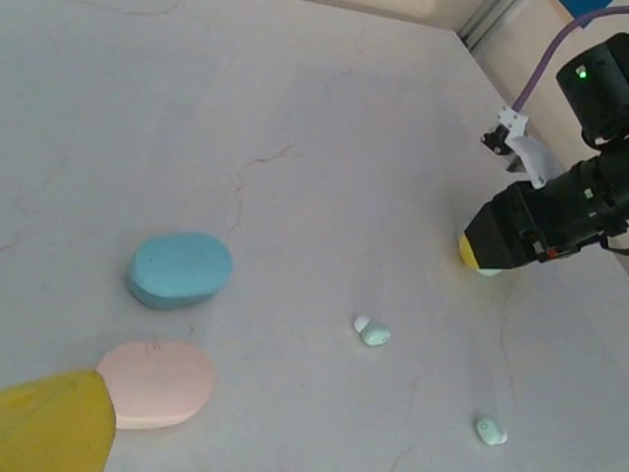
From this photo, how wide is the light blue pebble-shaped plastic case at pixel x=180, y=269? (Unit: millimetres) 59 millimetres
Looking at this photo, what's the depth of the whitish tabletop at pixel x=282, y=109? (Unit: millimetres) 501 millimetres
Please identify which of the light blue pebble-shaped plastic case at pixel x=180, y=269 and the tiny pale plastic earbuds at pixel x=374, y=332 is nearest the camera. the light blue pebble-shaped plastic case
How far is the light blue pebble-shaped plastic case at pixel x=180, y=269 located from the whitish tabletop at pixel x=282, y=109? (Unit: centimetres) 21.8 centimetres
